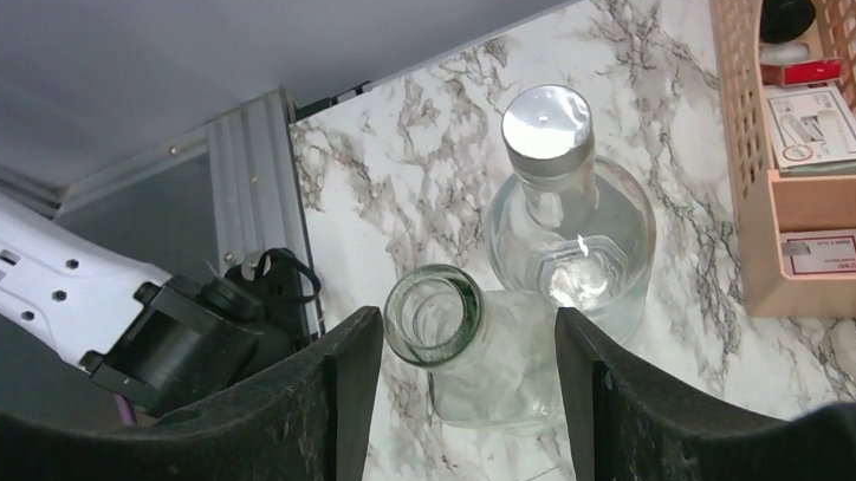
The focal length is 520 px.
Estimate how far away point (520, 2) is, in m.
0.53
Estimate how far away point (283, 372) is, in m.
0.10
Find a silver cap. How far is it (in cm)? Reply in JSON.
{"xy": [546, 116], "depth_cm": 18.4}
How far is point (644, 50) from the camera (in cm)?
46.4
